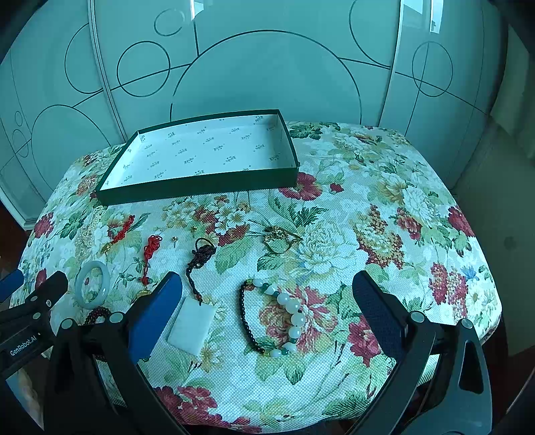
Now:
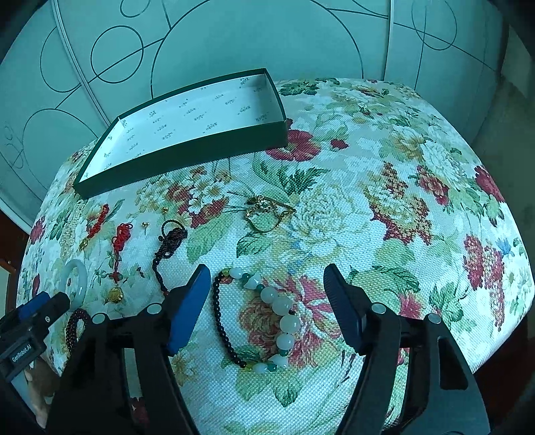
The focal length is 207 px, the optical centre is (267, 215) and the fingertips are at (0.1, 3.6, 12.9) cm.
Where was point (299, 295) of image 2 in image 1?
[304, 300]
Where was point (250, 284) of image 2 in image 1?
[269, 291]
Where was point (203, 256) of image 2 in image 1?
[230, 269]
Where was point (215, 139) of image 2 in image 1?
[238, 175]
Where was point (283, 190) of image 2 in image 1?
[292, 222]
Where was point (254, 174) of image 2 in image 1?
[269, 208]
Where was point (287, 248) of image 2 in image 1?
[295, 266]
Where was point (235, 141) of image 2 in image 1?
[254, 179]
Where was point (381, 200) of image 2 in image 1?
[365, 235]
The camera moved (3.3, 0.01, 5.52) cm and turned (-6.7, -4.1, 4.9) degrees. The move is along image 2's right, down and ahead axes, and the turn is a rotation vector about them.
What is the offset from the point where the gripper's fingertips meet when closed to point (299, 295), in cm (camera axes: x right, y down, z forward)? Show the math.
Match in image 1: (304, 300)
Lens distortion: small
Corrected for the turn = (304, 300) rotated by (6.7, 4.1, -4.9) degrees = (324, 270)
Parallax in x = 324 - 299 = 25 px
Pixels from centre = 324 - 267 = 57 px
Depth = (focal length * move right - pixels from centre * move ahead) / parallax = (207 * 3.3 - 57 * 5.52) / 25 = (683.1 - 314.64) / 25 = 368.46 / 25 = 14.7 cm
Right of the camera: about 2.4 cm
Down from the camera: about 6.0 cm
Offset = (right, down, depth) - fingertips = (2.4, 6.0, 14.7) - (0.1, 3.6, 12.9) = (2.3, 2.4, 1.8) cm
Between the fingers? no
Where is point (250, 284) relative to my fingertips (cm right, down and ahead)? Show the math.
Match in image 1: (269, 291)
Lens distortion: small
Corrected for the turn = (269, 291) rotated by (6.7, 4.1, -4.9) degrees = (289, 264)
Parallax in x = 289 - 250 = 39 px
Pixels from centre = 289 - 267 = 22 px
Depth = (focal length * move right - pixels from centre * move ahead) / parallax = (207 * 3.3 - 22 * 5.52) / 39 = (683.1 - 121.44) / 39 = 561.66 / 39 = 14.4 cm
Right of the camera: about -1.2 cm
Down from the camera: about 5.0 cm
Offset = (right, down, depth) - fingertips = (-1.2, 5.0, 14.4) - (0.1, 3.6, 12.9) = (-1.3, 1.4, 1.5) cm
Between the fingers? maybe
